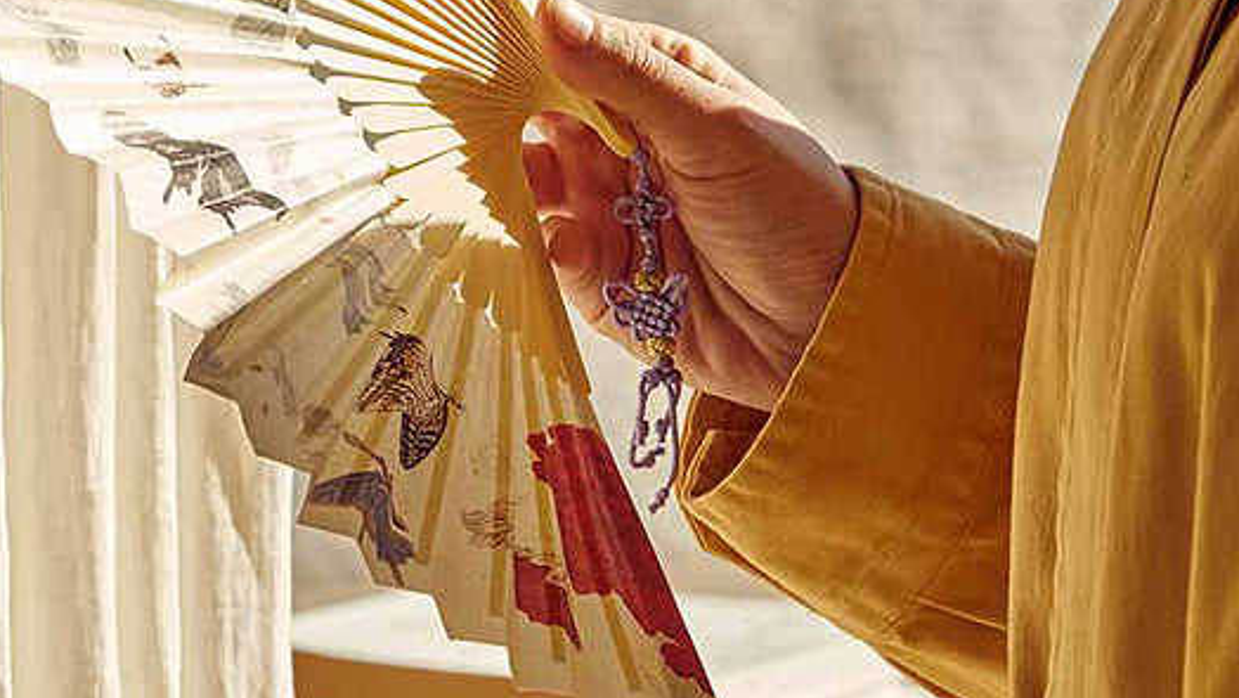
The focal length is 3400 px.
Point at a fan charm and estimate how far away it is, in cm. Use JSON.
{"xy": [649, 325], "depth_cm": 83.8}
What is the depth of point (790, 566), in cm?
84.4
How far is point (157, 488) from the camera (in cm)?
93.6
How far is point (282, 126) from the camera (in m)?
0.80
